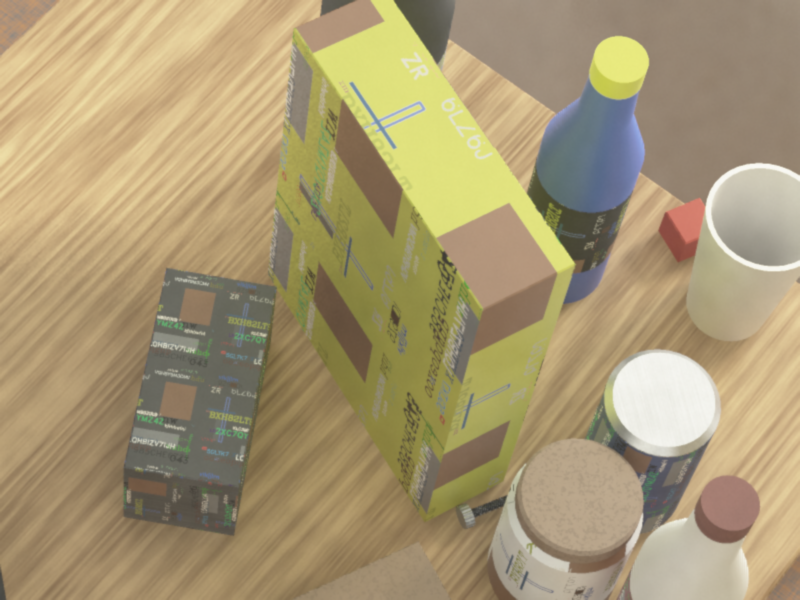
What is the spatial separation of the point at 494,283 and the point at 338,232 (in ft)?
0.540

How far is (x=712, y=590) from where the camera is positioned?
1288 mm

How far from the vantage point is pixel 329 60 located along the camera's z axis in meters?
1.287

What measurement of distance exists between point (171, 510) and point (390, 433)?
0.442 ft

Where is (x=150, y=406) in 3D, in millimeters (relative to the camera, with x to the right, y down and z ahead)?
(-141, 60, 1405)

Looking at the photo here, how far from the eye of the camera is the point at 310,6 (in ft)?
5.350

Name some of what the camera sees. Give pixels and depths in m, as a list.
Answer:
- cup (756, 235): 1.527 m
- bottle (592, 162): 1.409 m

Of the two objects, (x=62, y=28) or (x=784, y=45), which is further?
(x=784, y=45)

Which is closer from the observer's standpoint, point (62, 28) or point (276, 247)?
point (276, 247)

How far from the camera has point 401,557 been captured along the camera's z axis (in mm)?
1411

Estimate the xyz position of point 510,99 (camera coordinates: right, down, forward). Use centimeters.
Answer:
(7.2, -13.0, 161.2)

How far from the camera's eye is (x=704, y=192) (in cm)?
217.6

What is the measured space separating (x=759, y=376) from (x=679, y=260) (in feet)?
0.297

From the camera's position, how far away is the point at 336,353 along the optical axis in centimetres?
147.7

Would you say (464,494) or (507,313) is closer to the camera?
(507,313)

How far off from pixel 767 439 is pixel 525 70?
2.532 ft

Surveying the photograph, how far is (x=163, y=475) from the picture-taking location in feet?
4.556

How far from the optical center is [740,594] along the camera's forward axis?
4.293 ft
